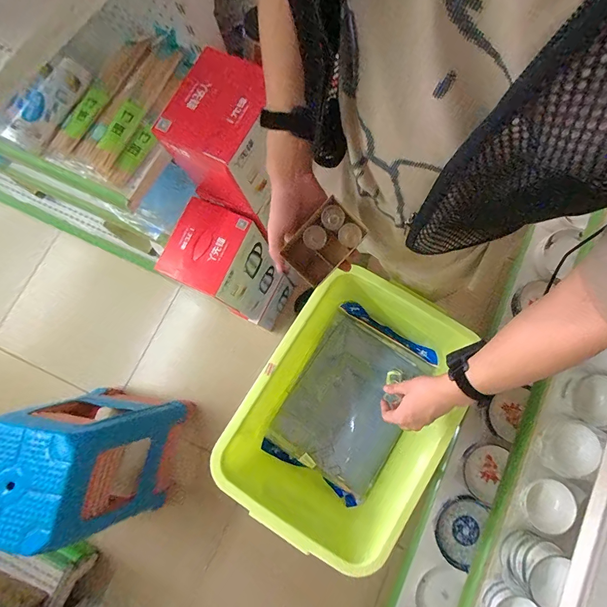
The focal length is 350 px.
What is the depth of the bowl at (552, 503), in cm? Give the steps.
Opposite edges: (549, 478), (549, 535)
Actual size: about 13.4 cm
Size in pixels = 535 - 478 = 57 px
Distance from the camera = focal length * actual size / size in pixels = 350 * 13.4 / 57 = 82.3 cm
